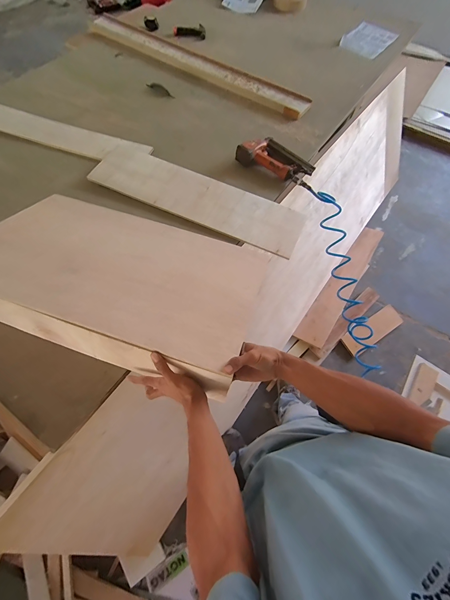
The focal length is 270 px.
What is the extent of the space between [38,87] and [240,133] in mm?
809

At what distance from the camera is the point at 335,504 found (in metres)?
0.283

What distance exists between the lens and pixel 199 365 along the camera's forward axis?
1.681 feet

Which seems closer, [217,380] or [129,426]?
[217,380]

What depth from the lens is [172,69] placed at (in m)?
1.126

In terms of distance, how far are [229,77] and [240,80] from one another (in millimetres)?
55

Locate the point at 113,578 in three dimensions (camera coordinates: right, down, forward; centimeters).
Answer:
(-41.3, 102.9, 100.1)

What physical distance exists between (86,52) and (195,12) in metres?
0.553

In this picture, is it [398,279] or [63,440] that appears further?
[398,279]

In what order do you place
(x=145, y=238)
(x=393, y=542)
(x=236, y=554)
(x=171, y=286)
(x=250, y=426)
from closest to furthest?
(x=393, y=542), (x=236, y=554), (x=171, y=286), (x=145, y=238), (x=250, y=426)

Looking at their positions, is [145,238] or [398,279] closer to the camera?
[145,238]

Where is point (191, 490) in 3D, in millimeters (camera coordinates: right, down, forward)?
(-48, 271, 386)

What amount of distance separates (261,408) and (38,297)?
1.037m

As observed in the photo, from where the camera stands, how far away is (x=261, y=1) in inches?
55.90

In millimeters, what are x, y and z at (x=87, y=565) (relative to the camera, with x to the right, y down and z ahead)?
(-504, 972, 989)

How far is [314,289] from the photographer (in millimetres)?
1453

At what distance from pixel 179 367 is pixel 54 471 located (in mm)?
471

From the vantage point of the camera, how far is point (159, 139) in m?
1.010

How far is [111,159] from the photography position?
0.889 m

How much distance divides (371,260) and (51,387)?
167.2 cm

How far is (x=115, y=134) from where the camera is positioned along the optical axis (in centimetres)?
100.3

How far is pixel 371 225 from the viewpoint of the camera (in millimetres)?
1738

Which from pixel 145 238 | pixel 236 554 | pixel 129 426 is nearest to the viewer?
pixel 236 554
